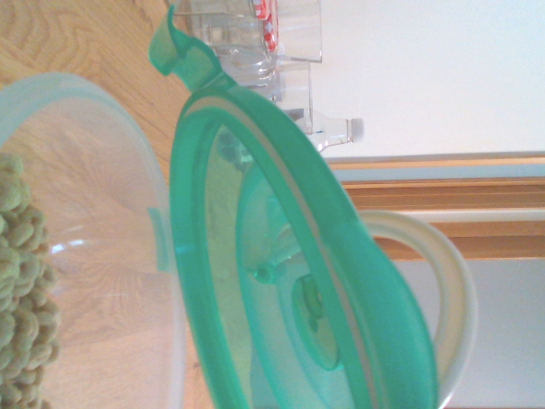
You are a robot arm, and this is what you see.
From the camera's point of view, is point (14, 73) more than 60cm away?
1: Yes
2: No
Answer: 2
How far is point (206, 32) from me, looking through this camera?
1: 61cm
2: 31cm
Answer: 1
is point (32, 69) more distant from the lens than point (95, 37)
1: No
2: Yes
Answer: 1
What's the z-distance of point (60, 333) from the camera?
1: 96cm
2: 30cm
3: 17cm
4: 54cm
Answer: 2
Looking at this photo, would you say point (141, 22) is nearer to the camera than point (66, 233)?
1: No
2: Yes
Answer: 1
Tell me how far it is between point (141, 22) and point (60, 333).
1: 14cm
2: 28cm
Answer: 2
